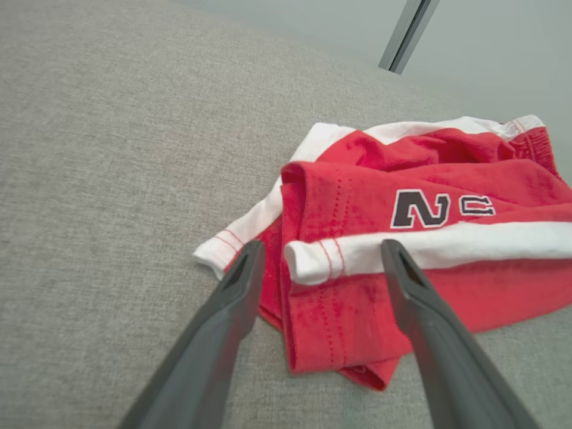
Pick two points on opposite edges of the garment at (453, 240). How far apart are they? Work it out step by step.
Actual span ≈ 14.6 cm
Opposite edges: (402, 122), (491, 328)
Apparent span = √((491 − 402)² + (328 − 122)²) = 224 px
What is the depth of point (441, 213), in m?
0.14
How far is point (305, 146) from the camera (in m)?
0.16
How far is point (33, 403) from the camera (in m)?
0.08
